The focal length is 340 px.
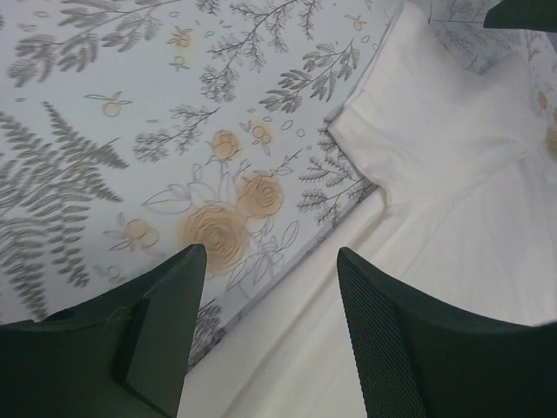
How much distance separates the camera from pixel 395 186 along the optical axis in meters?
0.267

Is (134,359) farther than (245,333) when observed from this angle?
No

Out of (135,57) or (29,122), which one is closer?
(29,122)

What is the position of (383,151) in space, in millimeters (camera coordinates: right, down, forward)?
(87, -48, 266)

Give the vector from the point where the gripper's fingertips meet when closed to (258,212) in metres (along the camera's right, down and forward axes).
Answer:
(-0.007, -0.018, 0.064)

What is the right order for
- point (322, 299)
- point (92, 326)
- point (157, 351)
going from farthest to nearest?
point (322, 299) → point (157, 351) → point (92, 326)

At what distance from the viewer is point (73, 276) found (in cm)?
16.5

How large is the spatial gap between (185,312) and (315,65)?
20.5 centimetres

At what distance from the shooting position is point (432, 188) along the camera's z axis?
286 millimetres

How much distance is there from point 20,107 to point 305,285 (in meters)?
0.183

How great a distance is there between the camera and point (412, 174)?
0.278m

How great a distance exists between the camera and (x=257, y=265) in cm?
20.8

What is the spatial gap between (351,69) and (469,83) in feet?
0.499

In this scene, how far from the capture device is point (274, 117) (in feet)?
0.753

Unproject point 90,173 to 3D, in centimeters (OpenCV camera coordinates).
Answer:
(-9.3, -2.0, 17.4)

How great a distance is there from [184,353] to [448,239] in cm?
24.8

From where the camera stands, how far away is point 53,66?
0.174 metres

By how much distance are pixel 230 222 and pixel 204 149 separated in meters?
0.046

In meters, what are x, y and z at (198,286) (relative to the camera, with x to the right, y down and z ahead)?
(-0.030, 0.031, 0.141)

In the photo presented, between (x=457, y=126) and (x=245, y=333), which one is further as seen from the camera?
(x=457, y=126)

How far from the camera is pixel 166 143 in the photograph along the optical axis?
195 mm

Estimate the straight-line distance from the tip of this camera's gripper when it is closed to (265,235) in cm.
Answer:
6.4

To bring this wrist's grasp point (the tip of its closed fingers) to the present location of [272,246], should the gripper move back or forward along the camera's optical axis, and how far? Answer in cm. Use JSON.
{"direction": "forward", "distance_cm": 6.5}

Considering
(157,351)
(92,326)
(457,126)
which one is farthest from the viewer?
(457,126)

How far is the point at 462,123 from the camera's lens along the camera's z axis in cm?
32.0

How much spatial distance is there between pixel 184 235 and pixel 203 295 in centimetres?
3.5

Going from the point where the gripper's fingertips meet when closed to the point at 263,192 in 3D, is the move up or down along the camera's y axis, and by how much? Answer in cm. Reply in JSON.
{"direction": "up", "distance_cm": 3.0}
